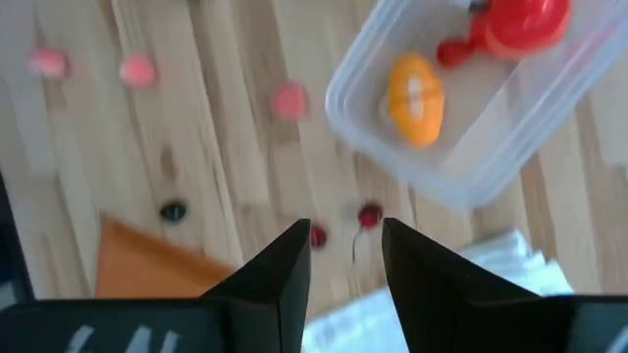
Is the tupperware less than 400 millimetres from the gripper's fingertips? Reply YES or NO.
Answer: YES
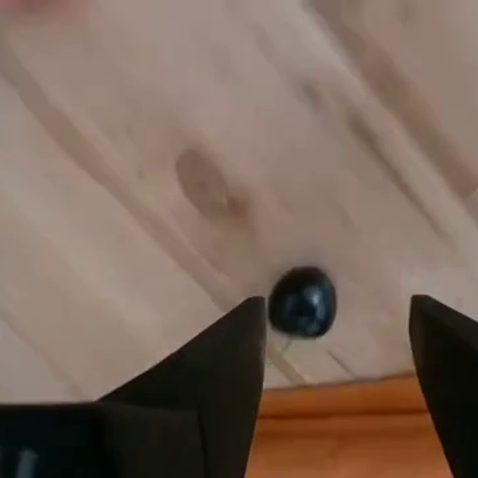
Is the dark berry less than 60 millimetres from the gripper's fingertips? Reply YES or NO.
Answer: YES
